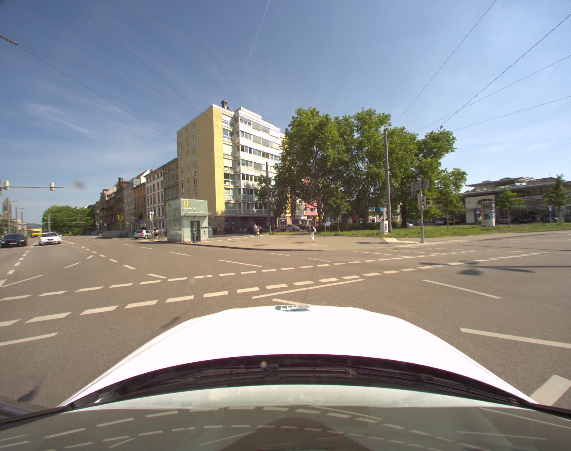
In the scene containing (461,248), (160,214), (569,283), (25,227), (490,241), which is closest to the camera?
(569,283)

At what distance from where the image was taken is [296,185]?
35.8 m

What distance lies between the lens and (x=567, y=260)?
23.2 feet

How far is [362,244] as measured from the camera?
14721 millimetres

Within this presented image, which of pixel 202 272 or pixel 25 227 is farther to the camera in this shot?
pixel 25 227

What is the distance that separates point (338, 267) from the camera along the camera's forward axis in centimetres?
705

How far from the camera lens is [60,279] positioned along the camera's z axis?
6.67 metres

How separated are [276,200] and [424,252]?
25318 millimetres

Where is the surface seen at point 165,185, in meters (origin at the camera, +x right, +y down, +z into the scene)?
(-30.39, -9.38, 52.57)

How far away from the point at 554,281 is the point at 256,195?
107ft

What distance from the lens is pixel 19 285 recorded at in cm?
608

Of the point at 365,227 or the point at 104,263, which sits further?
the point at 365,227

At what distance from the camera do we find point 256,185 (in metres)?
43.1

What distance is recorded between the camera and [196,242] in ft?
65.9

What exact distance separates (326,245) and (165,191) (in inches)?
2018

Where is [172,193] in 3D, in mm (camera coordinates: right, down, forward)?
(-27574, -7306, 50495)

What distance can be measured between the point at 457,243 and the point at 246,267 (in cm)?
1445

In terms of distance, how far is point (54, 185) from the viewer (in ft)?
69.1

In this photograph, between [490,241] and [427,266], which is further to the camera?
[490,241]

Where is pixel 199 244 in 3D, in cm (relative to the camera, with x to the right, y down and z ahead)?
(-741, 170, 1764)

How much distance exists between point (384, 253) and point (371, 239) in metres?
7.73

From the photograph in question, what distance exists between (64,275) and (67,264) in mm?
3388

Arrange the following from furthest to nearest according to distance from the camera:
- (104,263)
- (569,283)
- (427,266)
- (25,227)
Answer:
(25,227) > (104,263) > (427,266) > (569,283)
